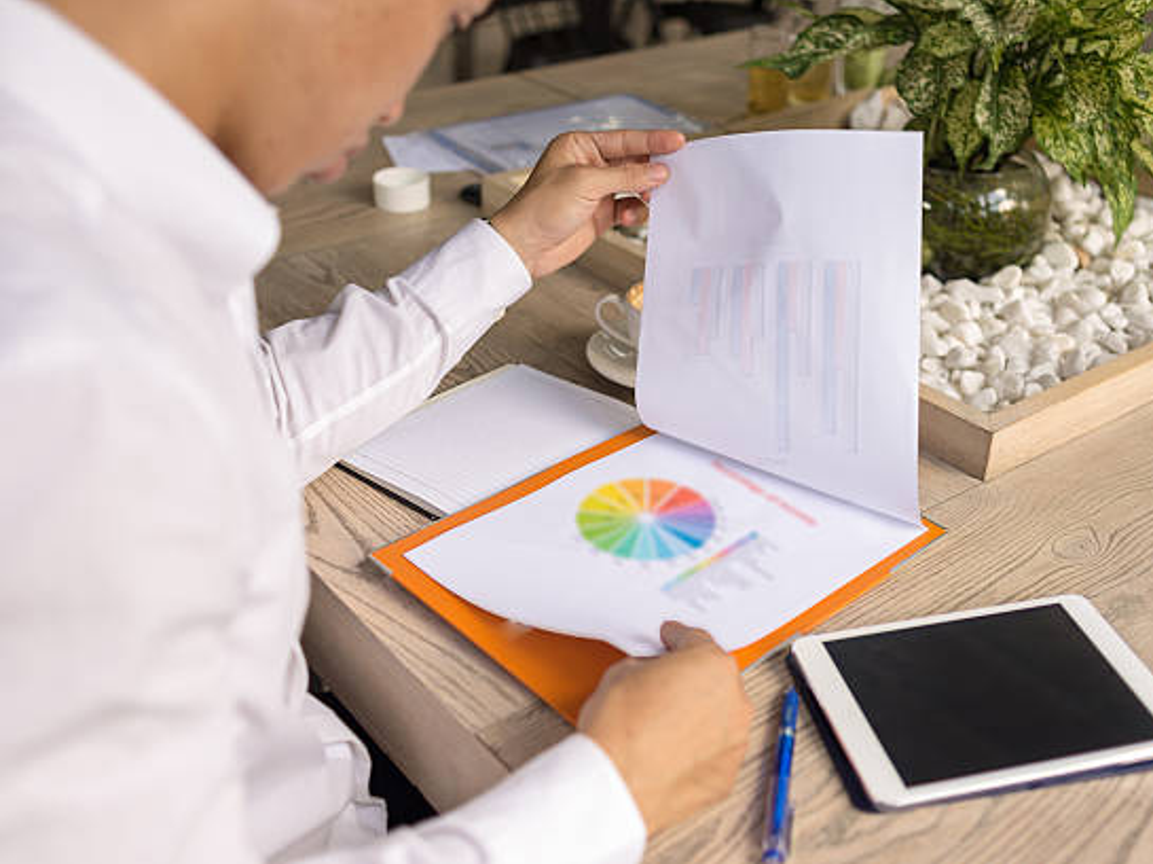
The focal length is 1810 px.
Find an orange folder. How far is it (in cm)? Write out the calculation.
Location: (580, 655)
Edges: (373, 558), (931, 541)
Apparent span = √((931 - 373)² + (558 - 541)²) = 558 px
Actual span ≈ 34.9 cm
Distance = focal length × actual span / apparent span = 1810 × 34.9 / 558 = 113.2 cm
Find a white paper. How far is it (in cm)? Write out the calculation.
Location: (661, 549)
Edges: (411, 558), (919, 532)
Apparent span = √((919 - 411)² + (558 - 532)²) = 509 px
Actual span ≈ 34.1 cm
Distance = focal length × actual span / apparent span = 1810 × 34.1 / 509 = 121.3 cm
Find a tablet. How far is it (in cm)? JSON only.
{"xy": [989, 704], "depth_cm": 107.5}
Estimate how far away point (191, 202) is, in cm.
93.4
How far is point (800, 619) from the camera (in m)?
1.153
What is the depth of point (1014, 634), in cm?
113.4
